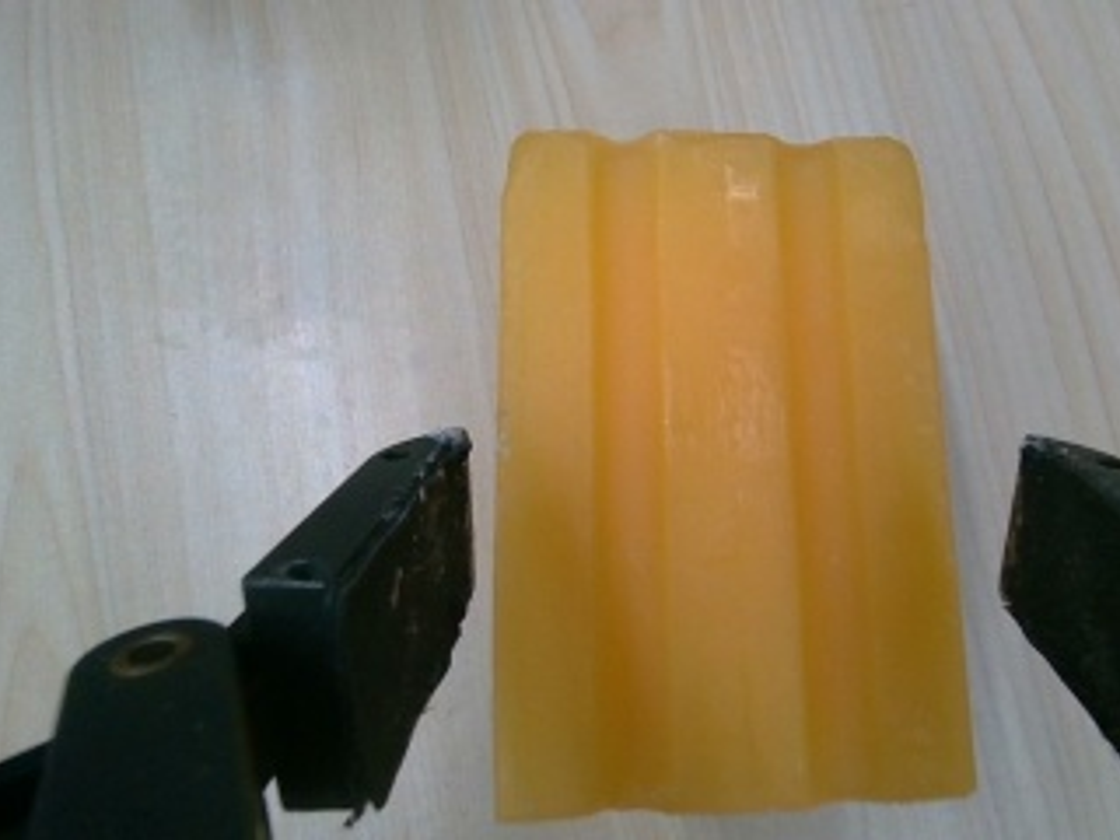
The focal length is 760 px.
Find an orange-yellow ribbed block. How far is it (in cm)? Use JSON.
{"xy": [729, 638], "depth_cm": 11.1}
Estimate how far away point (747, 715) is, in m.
0.11
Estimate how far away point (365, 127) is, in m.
0.21
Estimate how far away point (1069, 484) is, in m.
0.09
